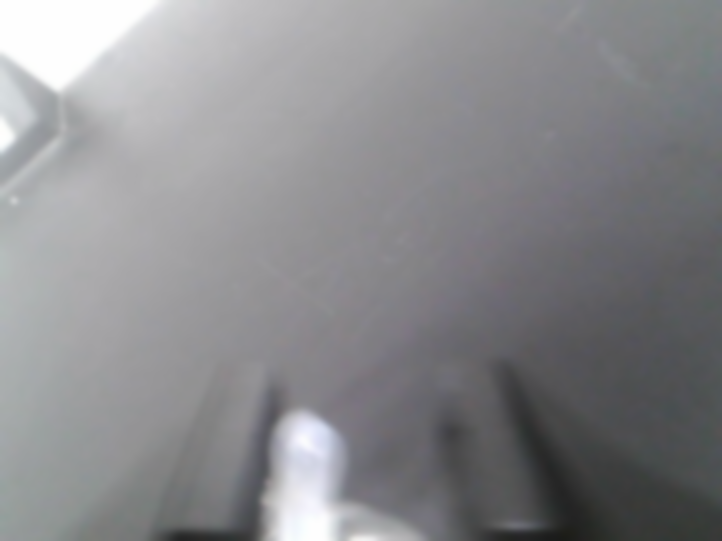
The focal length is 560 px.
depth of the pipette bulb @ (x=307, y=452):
238 mm
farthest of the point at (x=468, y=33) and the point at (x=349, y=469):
the point at (x=468, y=33)
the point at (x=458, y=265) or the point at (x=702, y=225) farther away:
the point at (x=458, y=265)
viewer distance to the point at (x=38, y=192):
481 mm
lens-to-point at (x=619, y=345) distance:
180 mm
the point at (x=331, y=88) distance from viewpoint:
333 mm
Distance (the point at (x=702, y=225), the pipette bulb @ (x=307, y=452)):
173 mm
